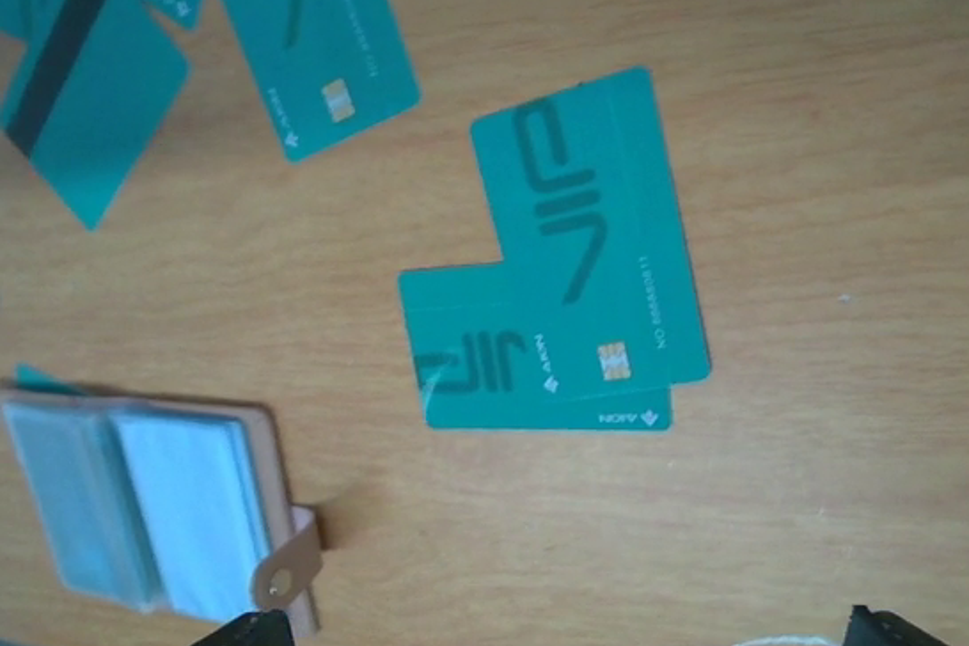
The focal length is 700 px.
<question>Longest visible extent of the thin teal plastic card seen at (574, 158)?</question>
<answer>roughly 0.085 m</answer>
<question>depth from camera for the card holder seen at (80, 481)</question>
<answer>roughly 0.298 m</answer>
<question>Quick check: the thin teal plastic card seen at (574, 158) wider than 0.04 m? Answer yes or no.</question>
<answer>yes</answer>
